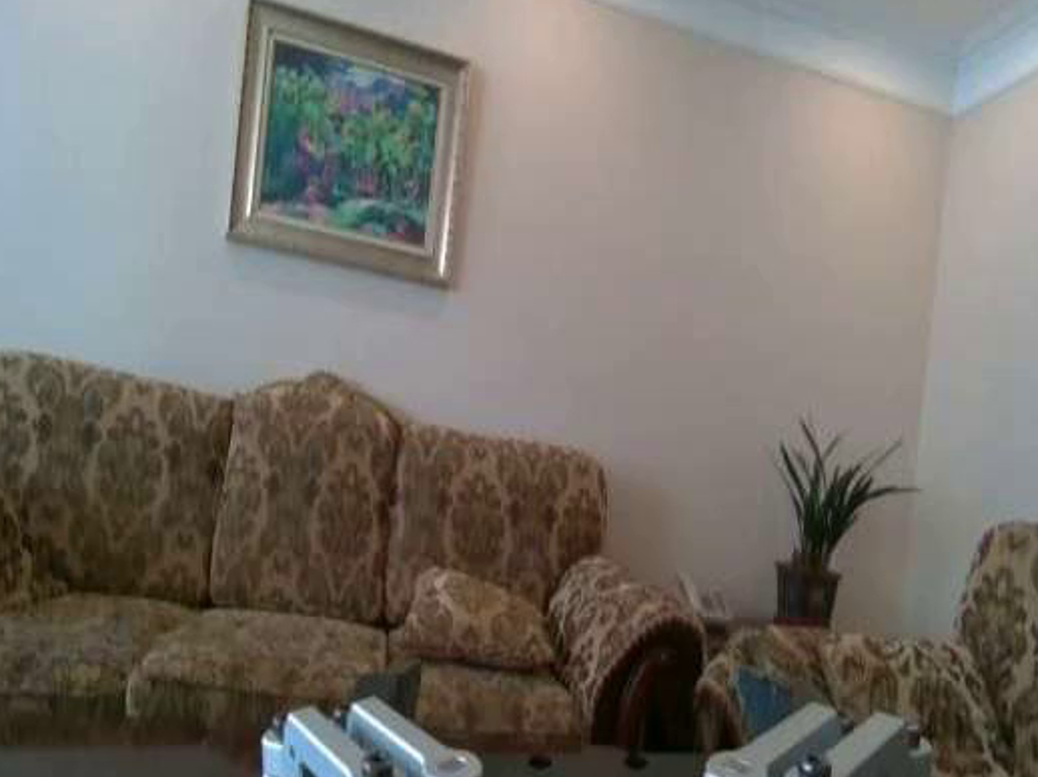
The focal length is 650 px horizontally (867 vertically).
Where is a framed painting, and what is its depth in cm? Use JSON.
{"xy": [353, 115], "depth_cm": 236.9}
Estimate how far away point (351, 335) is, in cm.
240.6
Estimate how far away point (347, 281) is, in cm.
240.1
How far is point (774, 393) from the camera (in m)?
2.80
